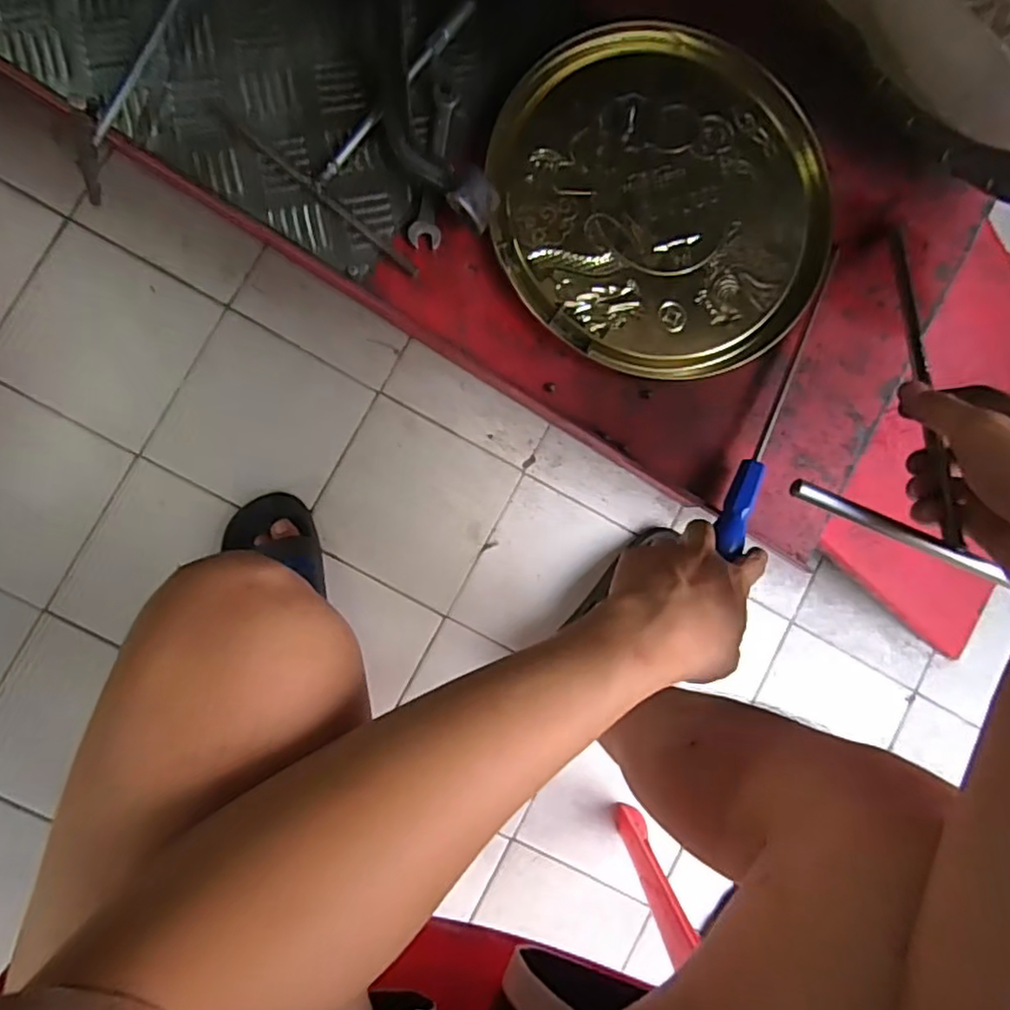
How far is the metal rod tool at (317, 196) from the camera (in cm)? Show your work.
Edge pixels: (210, 107), (415, 273)
Real span across the line of sight ≈ 18.4 cm
Span in the image = √((415 - 210)² + (273 - 107)²) = 264 px
Focal length ≈ 650 px
Distance from the camera = focal length · real span / span in the image = 650 · 18.4 / 264 = 45.3 cm
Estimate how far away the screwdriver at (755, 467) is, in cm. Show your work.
Edge pixels: (832, 248), (732, 559)
Real span across the line of sight ≈ 24.4 cm
Span in the image = √((832 - 732)² + (559 - 248)²) = 327 px
Distance from the camera = focal length · real span / span in the image = 650 · 24.4 / 327 = 48.5 cm
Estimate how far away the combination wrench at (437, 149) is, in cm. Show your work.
Edge pixels: (438, 80), (416, 250)
Real span across the line of sight ≈ 12.3 cm
Span in the image = √((438 - 416)² + (250 - 80)²) = 171 px
Distance from the camera = focal length · real span / span in the image = 650 · 12.3 / 171 = 46.8 cm
